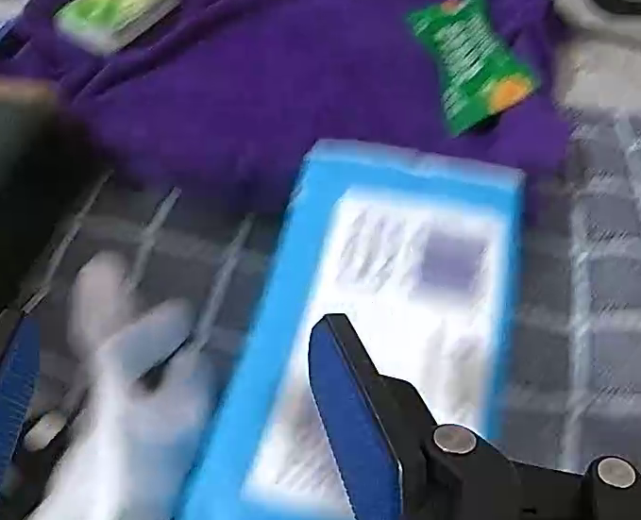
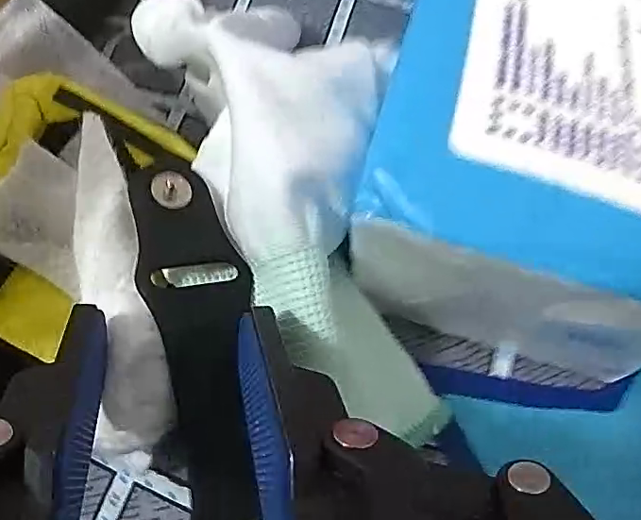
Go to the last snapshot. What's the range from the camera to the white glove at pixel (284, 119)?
approx. 133 millimeters

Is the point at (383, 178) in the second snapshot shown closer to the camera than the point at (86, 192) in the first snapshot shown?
yes

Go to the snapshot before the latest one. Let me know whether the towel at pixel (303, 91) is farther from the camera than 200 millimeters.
yes

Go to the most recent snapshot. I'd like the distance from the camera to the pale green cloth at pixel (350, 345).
approx. 137 millimeters

